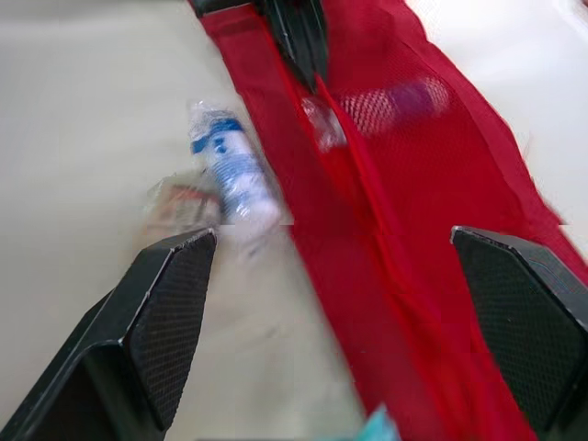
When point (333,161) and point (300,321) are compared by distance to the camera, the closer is point (300,321).
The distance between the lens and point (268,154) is 22.1 cm.
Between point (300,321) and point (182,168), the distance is 11.2 cm.
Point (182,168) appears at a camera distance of 21.3 cm.
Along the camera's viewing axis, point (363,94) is 24.6 cm out.
